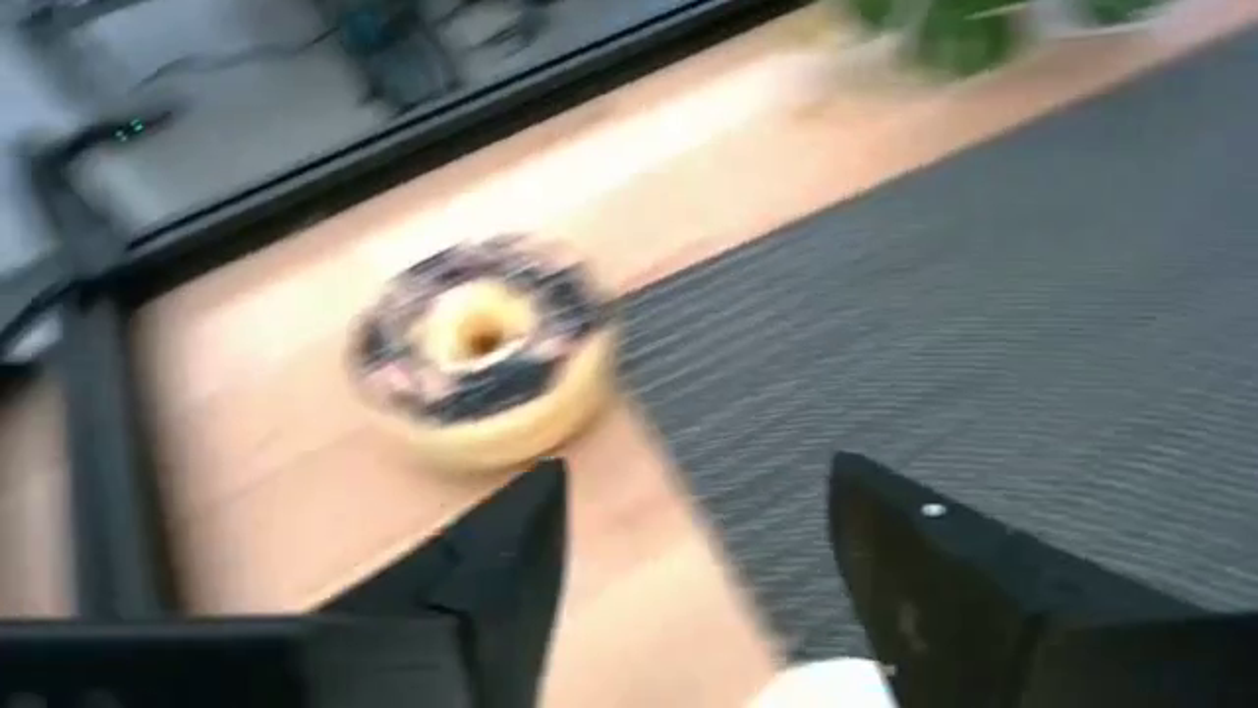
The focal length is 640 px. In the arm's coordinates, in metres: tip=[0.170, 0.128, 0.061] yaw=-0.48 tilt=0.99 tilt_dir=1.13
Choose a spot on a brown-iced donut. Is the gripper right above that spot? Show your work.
Brown-iced donut: at (482, 343)
Spot straight below the gripper: (688, 598)
Offset right in the picture ≈ -0.059 m
Offset up in the picture ≈ 0.071 m
Picture right, in the arm's axes = (cos(yaw), sin(yaw)) = (cos(-0.48), sin(-0.48)) = (0.887, -0.462)
Picture up, in the arm's axes = (-sin(yaw), cos(yaw)) = (0.462, 0.887)
Move = offset right * picture right + offset up * picture up = -0.059 * (0.887, -0.462) + 0.071 * (0.462, 0.887) = (-0.020, 0.090) m
Goal = tip + move = (0.170, 0.128) + (-0.020, 0.090) = (0.150, 0.218) m
Length of the move = sqrt((-0.020)^2 + 0.090^2) = 0.092 m
Lined up (within 0.02 m)? 0.092 >= 0.02, so no
